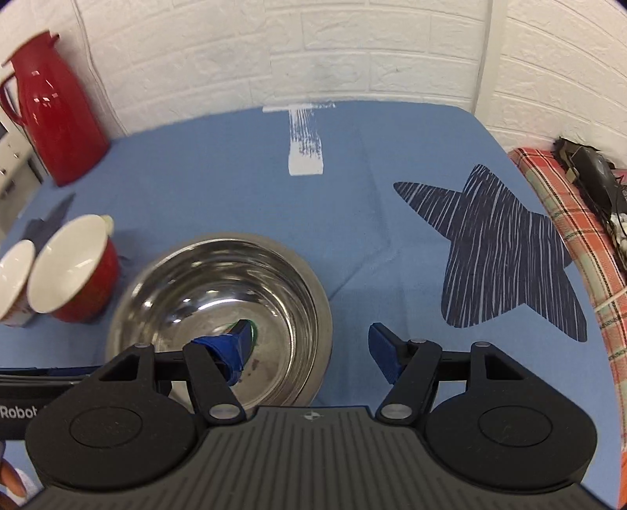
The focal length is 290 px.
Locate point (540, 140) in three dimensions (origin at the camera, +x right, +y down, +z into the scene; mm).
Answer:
(492, -250, 453)

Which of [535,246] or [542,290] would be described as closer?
[542,290]

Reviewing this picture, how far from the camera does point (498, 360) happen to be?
0.248ft

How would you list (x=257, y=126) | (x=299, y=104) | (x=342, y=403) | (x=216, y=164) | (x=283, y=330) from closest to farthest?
(x=342, y=403), (x=283, y=330), (x=216, y=164), (x=257, y=126), (x=299, y=104)

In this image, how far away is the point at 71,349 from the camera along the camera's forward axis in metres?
0.197

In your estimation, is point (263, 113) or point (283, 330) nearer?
point (283, 330)

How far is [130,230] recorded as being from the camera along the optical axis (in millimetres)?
285

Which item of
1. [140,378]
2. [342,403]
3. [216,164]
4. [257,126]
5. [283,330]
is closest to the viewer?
[140,378]

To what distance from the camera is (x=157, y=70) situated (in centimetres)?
37.3

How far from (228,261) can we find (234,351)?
10.6 cm

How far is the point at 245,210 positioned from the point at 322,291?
0.152 metres

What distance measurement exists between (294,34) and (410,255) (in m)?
0.369

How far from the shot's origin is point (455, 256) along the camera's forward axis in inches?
9.10

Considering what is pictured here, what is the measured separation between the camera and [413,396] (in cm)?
6.3

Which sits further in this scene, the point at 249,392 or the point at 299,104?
the point at 299,104

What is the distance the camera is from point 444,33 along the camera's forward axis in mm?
327

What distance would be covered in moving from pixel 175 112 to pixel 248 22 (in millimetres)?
210

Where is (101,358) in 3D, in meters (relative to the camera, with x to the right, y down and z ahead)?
(-0.182, 0.088, 0.192)

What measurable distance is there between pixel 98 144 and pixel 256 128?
313 mm

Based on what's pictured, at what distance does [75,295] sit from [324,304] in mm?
190

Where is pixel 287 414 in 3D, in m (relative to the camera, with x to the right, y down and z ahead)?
(-0.005, 0.032, 0.054)

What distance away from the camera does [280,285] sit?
0.190 metres

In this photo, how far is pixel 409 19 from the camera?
318 millimetres
